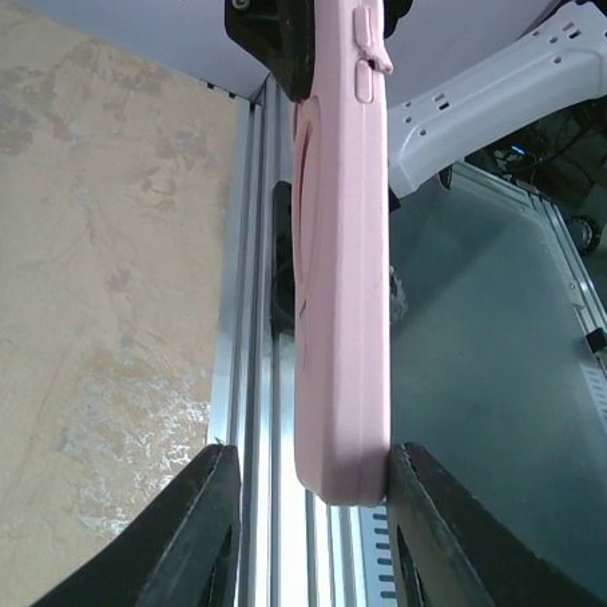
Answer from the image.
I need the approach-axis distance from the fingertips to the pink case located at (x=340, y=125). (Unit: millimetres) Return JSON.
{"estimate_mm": 42}
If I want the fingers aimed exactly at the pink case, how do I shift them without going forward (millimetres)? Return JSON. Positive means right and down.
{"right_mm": 6, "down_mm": -55}
